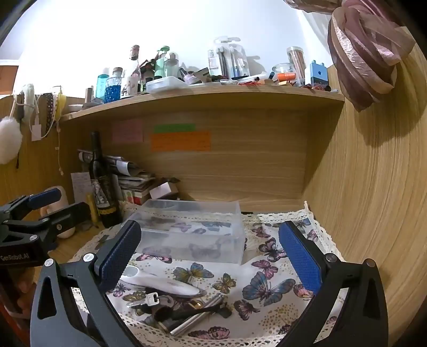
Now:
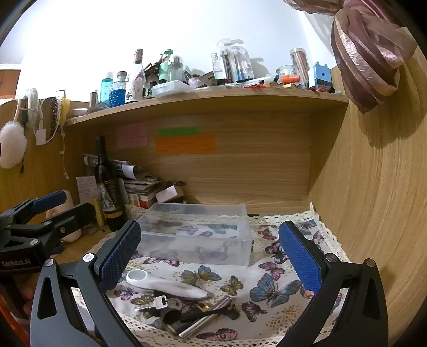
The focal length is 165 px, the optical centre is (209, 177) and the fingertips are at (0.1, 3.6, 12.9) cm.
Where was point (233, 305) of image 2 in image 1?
[225, 303]
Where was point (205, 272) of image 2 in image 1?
[198, 269]
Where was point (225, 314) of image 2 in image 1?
[217, 312]
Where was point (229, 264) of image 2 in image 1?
[222, 262]
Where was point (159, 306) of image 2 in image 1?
[151, 303]
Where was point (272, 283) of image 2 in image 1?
[265, 281]
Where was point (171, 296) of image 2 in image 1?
[162, 293]
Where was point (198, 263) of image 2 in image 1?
[191, 260]
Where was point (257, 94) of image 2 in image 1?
[252, 90]
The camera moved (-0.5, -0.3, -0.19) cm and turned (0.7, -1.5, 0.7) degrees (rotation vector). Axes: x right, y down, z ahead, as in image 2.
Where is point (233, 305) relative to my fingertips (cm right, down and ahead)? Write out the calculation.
Same point in image 1: (225, 303)
Lens distortion: too large to triangulate
Estimated depth ≈ 20.8 cm
Right of the camera ≈ 3.9 cm
Down from the camera ≈ 21.2 cm
Offset = (right, down, depth) - fingertips = (3.9, 21.2, 20.8) - (0.1, 3.6, 12.9) = (3.8, 17.6, 7.9) cm
Between the fingers? no
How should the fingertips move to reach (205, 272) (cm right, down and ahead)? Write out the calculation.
Same point in image 1: (198, 269)
Lens distortion: too large to triangulate
Estimated depth ≈ 29.3 cm
Right of the camera ≈ -0.8 cm
Down from the camera ≈ 19.1 cm
Offset = (right, down, depth) - fingertips = (-0.8, 19.1, 29.3) - (0.1, 3.6, 12.9) = (-0.9, 15.5, 16.4) cm
Between the fingers? no
